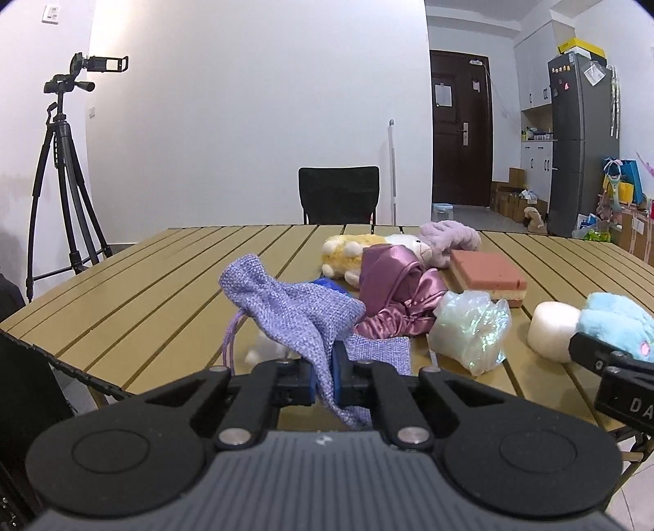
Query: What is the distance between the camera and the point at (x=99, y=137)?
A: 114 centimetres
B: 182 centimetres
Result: B
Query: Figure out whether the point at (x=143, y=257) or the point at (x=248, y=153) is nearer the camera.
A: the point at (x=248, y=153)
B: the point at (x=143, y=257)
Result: B
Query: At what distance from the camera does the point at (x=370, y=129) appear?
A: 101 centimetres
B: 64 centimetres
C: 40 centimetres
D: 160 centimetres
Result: D
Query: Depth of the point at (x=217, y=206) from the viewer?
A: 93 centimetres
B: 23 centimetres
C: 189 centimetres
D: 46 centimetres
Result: C
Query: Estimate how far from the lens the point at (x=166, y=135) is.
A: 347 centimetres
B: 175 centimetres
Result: B
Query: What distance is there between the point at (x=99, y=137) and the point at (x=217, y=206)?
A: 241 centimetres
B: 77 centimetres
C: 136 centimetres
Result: C
